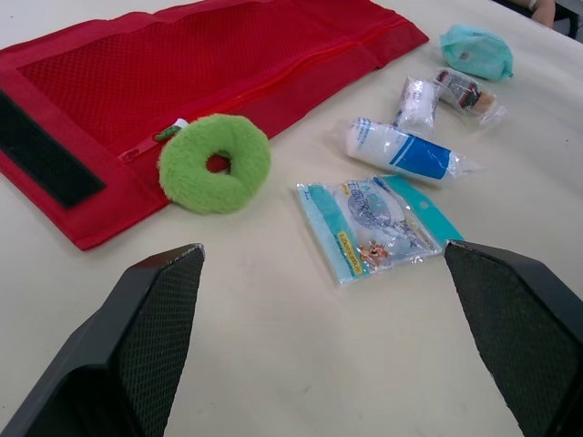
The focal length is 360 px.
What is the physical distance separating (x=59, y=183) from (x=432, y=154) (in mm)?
228

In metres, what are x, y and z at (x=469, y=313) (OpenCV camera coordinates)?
(0.046, 0.025, 0.092)

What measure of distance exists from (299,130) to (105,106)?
0.13 meters

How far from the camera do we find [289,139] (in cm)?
26.4

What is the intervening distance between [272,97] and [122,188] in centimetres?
13.5

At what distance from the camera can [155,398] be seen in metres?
0.07

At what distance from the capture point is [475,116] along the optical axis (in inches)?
13.25

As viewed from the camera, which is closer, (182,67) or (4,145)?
(4,145)

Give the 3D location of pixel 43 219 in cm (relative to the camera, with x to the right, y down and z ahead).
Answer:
(-12.6, 0.0, 17.9)

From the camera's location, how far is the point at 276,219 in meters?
0.22

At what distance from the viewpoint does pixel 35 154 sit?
19.5 cm

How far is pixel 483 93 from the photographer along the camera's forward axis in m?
0.33

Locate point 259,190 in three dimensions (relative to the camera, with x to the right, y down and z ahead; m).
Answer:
(-0.021, -0.018, 0.227)

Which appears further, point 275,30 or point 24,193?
point 275,30

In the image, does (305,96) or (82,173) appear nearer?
(82,173)

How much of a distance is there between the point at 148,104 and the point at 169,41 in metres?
0.08

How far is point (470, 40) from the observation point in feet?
1.22

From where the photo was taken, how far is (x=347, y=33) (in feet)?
1.19

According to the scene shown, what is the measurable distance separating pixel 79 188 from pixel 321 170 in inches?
5.88

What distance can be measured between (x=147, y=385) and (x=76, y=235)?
13.8 centimetres

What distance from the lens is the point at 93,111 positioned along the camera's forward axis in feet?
0.73
